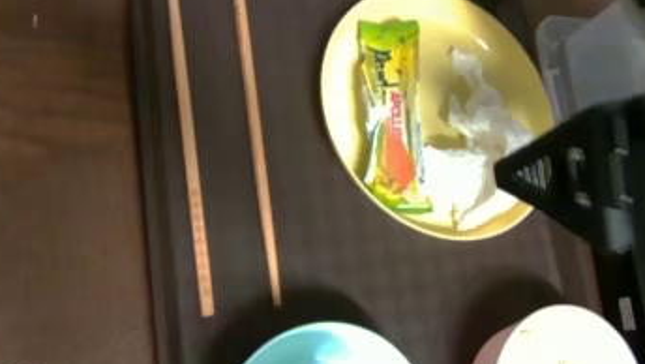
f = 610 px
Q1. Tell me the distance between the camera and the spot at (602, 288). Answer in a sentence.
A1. Its depth is about 44.9 centimetres.

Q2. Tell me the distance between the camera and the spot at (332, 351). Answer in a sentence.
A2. Its depth is about 32.1 centimetres.

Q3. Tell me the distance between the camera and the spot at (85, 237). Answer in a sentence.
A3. Its depth is about 33.4 centimetres.

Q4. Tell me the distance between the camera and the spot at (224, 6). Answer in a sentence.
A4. Its depth is about 40.2 centimetres.

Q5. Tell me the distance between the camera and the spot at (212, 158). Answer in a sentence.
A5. Its depth is about 37.0 centimetres.

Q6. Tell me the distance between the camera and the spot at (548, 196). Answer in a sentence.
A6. Its depth is about 29.3 centimetres.

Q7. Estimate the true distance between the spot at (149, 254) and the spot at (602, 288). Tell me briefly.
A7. Approximately 32.7 centimetres.

